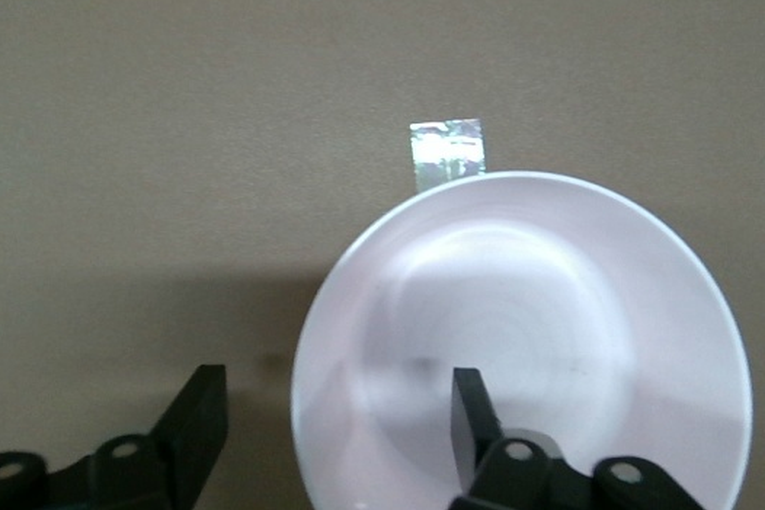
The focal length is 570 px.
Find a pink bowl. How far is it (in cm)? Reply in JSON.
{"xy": [528, 318], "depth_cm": 18.6}
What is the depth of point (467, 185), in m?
0.16
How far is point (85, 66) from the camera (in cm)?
19.6
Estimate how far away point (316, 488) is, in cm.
15.4
